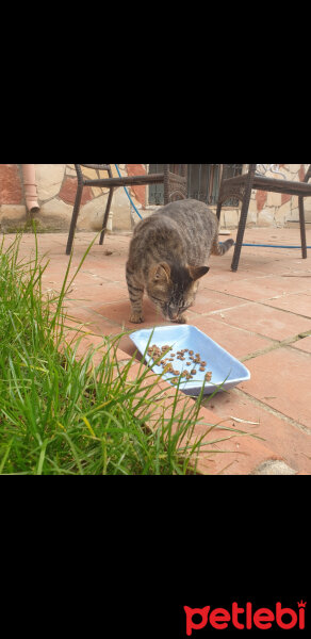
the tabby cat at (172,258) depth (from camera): 100.9 cm
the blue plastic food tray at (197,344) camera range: 82.6 cm
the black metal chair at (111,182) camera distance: 163.1 cm
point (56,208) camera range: 223.4 cm
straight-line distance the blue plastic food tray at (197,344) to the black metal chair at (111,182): 102.2 cm
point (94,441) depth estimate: 45.2 cm
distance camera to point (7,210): 206.5 cm
